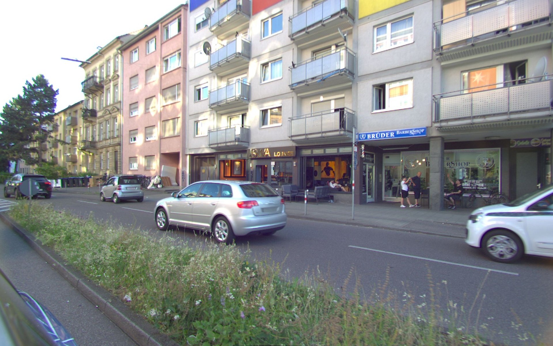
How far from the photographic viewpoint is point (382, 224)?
9.21m

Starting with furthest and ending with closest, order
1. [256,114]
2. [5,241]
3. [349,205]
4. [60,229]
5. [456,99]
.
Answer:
[256,114] > [349,205] > [456,99] > [5,241] > [60,229]

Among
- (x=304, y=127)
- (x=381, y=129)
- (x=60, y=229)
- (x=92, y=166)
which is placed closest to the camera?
(x=60, y=229)

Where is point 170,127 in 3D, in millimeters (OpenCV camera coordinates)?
(-9144, -3857, 25802)

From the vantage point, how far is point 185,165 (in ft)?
80.1

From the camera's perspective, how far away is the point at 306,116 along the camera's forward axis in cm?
1696

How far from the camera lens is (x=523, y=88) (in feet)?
31.3

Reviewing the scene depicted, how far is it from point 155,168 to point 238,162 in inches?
391

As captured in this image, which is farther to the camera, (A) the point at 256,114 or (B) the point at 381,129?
(A) the point at 256,114

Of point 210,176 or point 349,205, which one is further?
point 210,176

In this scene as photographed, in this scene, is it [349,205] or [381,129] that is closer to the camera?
[381,129]

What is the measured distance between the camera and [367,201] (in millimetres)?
15488

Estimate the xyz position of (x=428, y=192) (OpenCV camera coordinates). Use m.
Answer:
(7.76, 0.97, 14.24)

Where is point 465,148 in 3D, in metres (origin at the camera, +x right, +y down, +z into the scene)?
(9.20, -1.08, 13.66)

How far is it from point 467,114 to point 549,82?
232 centimetres

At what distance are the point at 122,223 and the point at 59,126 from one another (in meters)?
53.0

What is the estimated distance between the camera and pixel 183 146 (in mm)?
24317

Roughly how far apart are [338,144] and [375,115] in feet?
7.71

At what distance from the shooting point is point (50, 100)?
41853mm

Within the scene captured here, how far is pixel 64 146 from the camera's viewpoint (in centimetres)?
4879

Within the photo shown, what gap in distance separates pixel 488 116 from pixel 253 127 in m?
12.6

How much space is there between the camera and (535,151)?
40.0 feet

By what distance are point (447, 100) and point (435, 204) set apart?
419 centimetres
